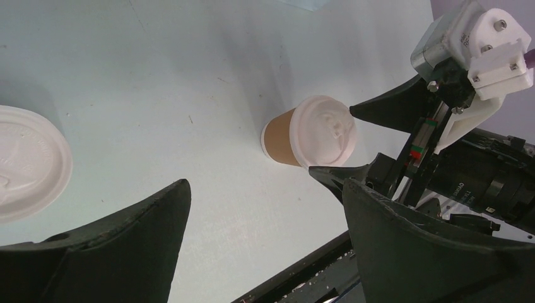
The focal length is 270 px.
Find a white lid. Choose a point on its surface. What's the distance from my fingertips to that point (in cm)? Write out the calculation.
Where the fingertips would meet: pixel (266, 184), depth ~ 14.9 cm
White lid: pixel (36, 157), depth ~ 22.6 cm
Ahead = object depth - fingertip depth = 22.6 - 14.9 = 7.7 cm
Right of the fingertips ~ -19.4 cm
Down from the fingertips ~ -1.4 cm
Straight-line distance = sqrt(ahead**2 + right**2 + down**2) = sqrt(7.7**2 + (-19.4)**2 + (-1.4)**2) = 20.9 cm
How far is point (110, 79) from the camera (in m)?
0.28
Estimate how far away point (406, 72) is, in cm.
57.0
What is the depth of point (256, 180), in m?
0.37
